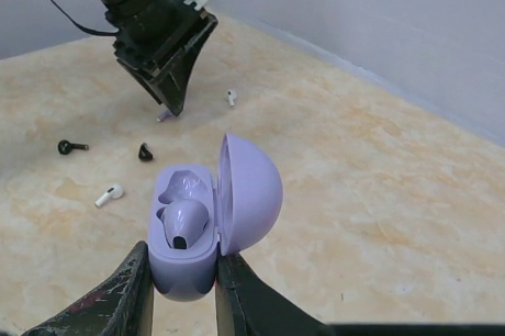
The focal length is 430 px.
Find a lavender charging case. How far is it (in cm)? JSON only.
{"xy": [202, 217], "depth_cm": 12.5}
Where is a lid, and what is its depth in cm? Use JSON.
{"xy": [250, 192], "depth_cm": 11.6}
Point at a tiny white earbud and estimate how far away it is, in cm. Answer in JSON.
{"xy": [114, 192], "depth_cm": 42.6}
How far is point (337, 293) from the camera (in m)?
0.36
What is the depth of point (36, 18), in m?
0.71
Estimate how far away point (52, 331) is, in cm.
7.6
